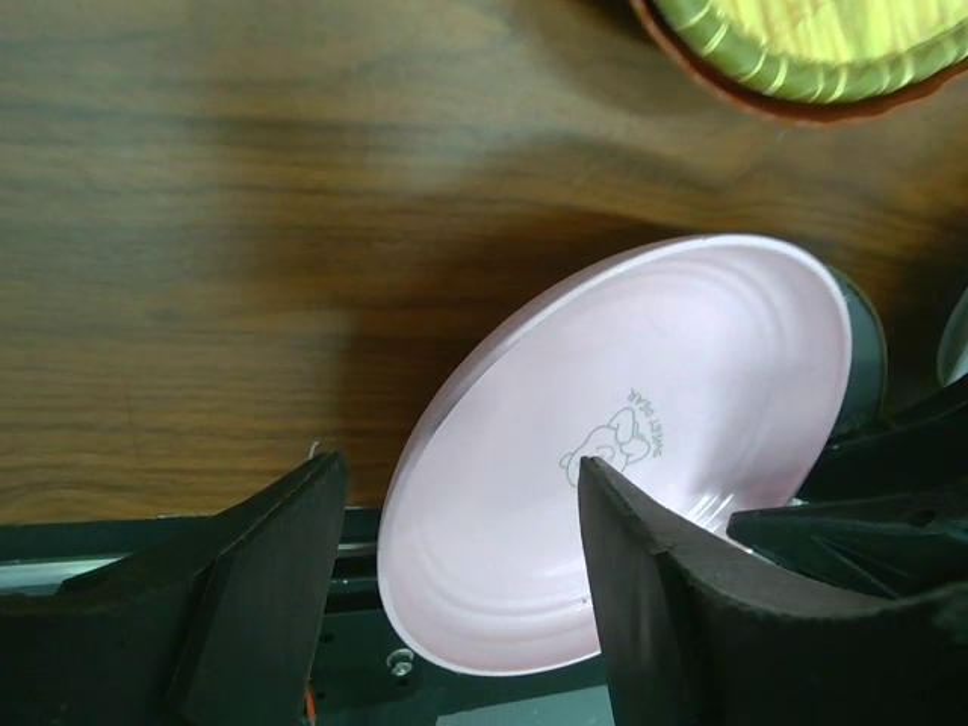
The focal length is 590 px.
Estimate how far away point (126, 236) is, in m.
0.166
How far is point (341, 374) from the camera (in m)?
0.208
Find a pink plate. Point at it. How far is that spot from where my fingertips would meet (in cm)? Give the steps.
Where the fingertips would meet: pixel (461, 465), depth ≈ 14.8 cm
Pink plate: pixel (687, 362), depth ≈ 23.5 cm
Forward = object depth − fingertip depth = 23.5 − 14.8 = 8.7 cm
Right of the fingertips ≈ 8.5 cm
Down from the fingertips ≈ -2.7 cm
Straight-line distance = √(forward² + right² + down²) = √(8.7² + 8.5² + (-2.7)²) = 12.5 cm
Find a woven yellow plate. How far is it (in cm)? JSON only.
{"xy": [808, 52], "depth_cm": 15.6}
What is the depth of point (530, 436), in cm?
22.8
